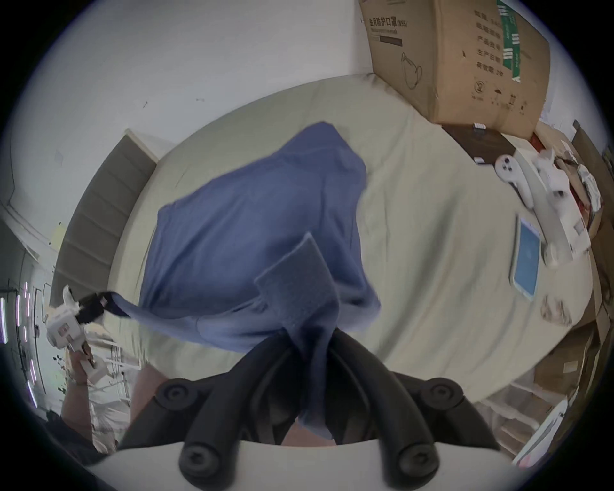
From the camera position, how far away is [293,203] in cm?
32.7

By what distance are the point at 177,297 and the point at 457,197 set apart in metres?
0.596

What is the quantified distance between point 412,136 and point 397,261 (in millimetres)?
325

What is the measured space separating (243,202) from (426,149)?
0.425m

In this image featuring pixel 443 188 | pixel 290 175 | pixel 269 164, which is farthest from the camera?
pixel 269 164

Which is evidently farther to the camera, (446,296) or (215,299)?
(215,299)

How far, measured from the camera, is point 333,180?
0.321 metres

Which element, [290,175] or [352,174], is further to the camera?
[290,175]

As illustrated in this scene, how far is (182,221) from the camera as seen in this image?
43.0cm

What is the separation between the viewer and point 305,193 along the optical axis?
0.328 metres

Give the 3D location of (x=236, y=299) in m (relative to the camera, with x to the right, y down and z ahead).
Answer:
(-0.116, 0.089, 0.278)

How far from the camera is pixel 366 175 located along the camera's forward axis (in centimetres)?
32.0

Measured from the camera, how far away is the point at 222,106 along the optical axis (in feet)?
2.473

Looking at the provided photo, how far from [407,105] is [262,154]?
48.5 centimetres

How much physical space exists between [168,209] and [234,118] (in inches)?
21.44

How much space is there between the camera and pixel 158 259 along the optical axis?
0.405 meters

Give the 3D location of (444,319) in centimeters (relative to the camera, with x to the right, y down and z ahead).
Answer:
(18.7, 10.1, 18.7)

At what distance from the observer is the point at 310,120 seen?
0.464 m

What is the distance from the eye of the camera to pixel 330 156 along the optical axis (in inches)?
13.56

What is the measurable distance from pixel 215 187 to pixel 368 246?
0.417m

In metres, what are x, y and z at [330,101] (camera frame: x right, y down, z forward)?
(0.083, -0.507, 0.503)

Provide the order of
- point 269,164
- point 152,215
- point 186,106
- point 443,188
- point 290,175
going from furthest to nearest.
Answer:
point 186,106 > point 152,215 > point 269,164 > point 290,175 > point 443,188
